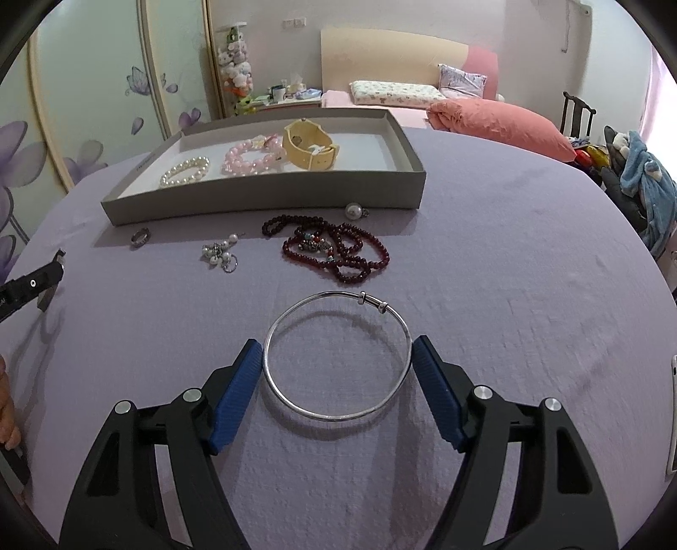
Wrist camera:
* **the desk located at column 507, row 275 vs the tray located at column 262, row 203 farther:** the tray
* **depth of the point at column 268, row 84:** 1645 millimetres
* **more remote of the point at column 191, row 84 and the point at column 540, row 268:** the point at column 191, row 84
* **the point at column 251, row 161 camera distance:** 268 millimetres
